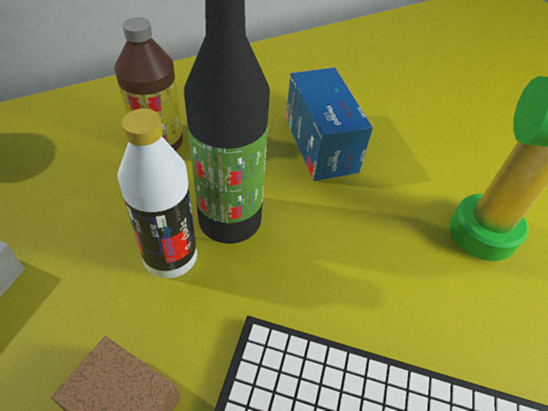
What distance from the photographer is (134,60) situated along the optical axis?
497 mm

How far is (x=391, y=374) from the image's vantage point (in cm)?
41.6

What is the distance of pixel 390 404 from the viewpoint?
39.9cm

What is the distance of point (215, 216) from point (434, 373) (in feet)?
0.857

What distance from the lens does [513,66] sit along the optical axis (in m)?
0.781

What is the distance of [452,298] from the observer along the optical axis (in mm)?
490

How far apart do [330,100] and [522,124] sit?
22.1 cm

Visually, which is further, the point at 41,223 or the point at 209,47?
the point at 41,223

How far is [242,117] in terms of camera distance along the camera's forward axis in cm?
37.6

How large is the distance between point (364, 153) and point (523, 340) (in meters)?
0.266

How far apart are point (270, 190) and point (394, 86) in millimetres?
302

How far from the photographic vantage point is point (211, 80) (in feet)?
1.180

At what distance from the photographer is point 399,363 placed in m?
0.427

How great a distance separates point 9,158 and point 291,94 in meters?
0.384

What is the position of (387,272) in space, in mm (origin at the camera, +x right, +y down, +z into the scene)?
(126, 75, 505)

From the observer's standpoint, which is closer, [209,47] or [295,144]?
[209,47]

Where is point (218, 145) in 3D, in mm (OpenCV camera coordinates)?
(-49, -53, 397)

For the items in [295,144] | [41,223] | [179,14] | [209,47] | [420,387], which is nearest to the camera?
[209,47]

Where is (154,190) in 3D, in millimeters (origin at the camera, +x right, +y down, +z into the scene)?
(-101, -13, 376)

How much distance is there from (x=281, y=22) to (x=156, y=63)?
671mm

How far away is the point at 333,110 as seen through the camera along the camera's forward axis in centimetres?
55.3

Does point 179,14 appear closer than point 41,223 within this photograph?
No

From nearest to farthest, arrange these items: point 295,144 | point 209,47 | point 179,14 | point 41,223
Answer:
point 209,47 < point 41,223 < point 295,144 < point 179,14
